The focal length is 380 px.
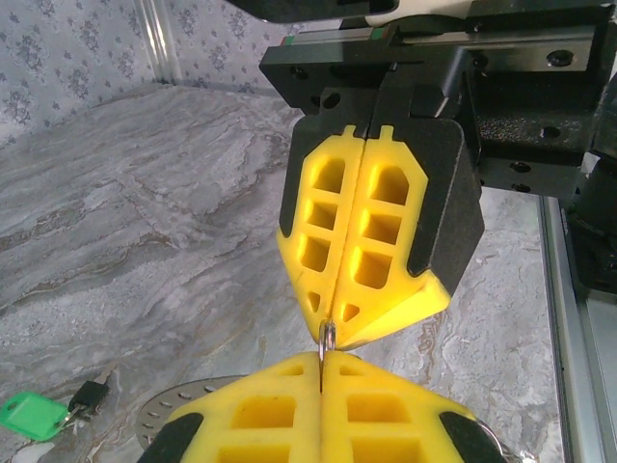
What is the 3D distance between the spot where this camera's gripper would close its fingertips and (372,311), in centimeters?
2.2

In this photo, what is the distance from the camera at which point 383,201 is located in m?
0.107

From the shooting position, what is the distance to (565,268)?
33.2cm

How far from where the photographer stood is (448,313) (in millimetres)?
295

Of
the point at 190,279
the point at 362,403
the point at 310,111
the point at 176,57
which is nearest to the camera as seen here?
the point at 362,403

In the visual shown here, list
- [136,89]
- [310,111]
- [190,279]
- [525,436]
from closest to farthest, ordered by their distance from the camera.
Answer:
1. [310,111]
2. [525,436]
3. [190,279]
4. [136,89]

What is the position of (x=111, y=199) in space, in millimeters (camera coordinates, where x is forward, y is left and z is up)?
(432, 232, 38)

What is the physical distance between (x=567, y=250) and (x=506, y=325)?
0.121m

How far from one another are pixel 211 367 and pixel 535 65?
0.252 m

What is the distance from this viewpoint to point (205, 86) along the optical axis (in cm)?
82.4

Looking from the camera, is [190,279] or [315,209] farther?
[190,279]

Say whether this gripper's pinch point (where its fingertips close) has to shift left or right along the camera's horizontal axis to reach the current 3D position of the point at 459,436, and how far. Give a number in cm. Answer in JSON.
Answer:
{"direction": "right", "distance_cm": 2.1}

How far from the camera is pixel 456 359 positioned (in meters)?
0.264

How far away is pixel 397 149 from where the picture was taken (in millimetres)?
100

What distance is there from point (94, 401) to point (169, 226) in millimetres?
188

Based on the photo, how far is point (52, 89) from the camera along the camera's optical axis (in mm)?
614

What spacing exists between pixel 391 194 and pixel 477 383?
20.1 cm

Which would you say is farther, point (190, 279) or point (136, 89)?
point (136, 89)

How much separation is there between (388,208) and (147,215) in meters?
0.363

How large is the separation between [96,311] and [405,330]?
24.7 centimetres

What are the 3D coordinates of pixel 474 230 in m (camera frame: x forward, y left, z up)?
(0.122, -0.052, 0.001)

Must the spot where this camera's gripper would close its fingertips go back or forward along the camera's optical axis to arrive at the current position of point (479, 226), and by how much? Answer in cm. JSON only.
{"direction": "forward", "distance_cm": 3.3}

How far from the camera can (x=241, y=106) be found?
2.100 ft

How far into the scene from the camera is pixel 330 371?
7.9 centimetres

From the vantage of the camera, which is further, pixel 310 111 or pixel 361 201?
pixel 310 111

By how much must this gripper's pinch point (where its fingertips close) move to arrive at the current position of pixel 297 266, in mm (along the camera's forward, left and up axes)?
(24, 6, 24)

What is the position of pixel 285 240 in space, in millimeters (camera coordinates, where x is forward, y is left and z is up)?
(120, 9, -3)
